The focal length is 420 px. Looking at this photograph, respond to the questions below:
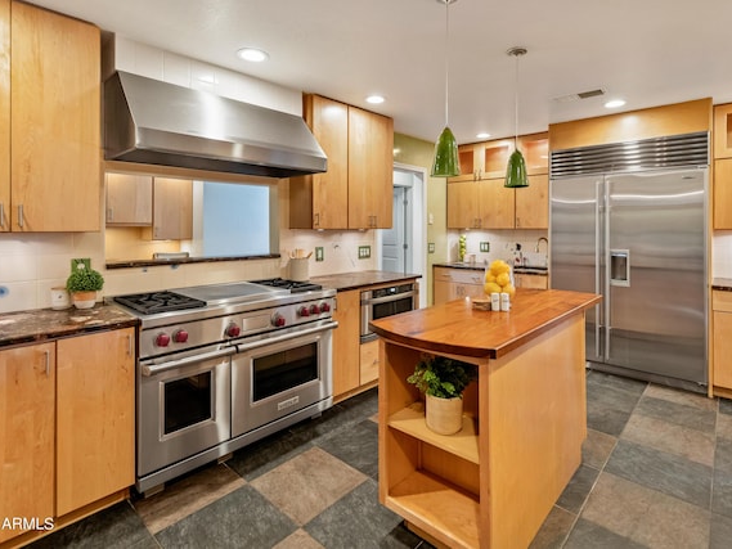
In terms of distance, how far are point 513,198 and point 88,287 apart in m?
4.13

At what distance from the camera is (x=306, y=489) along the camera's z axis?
225 centimetres

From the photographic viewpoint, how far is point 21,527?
180 centimetres

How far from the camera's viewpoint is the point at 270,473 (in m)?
2.39

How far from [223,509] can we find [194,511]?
0.45 feet

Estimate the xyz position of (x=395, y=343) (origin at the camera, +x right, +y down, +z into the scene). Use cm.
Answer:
(12, 29, 176)

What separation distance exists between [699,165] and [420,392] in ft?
10.6

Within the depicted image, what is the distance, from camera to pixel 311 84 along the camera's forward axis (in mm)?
3085

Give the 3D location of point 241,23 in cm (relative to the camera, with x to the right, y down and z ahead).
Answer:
(-66, -133, 223)

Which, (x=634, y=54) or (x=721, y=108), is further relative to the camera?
(x=721, y=108)

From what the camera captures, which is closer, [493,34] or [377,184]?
[493,34]

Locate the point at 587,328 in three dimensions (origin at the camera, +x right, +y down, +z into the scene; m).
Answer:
(2.15, 0.52, 4.03)

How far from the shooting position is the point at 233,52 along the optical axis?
2565 mm

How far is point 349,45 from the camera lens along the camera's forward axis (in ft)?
8.16

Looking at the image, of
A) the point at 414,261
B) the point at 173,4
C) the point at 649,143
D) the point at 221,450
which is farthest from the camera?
the point at 414,261

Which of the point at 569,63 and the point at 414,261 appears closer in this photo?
the point at 569,63

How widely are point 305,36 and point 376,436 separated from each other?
250 cm

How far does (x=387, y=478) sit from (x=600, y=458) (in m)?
1.51

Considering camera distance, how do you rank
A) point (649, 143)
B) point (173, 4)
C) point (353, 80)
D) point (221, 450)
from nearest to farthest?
1. point (173, 4)
2. point (221, 450)
3. point (353, 80)
4. point (649, 143)

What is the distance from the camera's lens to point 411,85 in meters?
3.14

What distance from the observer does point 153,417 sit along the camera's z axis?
2146 mm

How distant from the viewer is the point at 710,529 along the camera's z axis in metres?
1.91

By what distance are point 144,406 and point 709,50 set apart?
3803mm
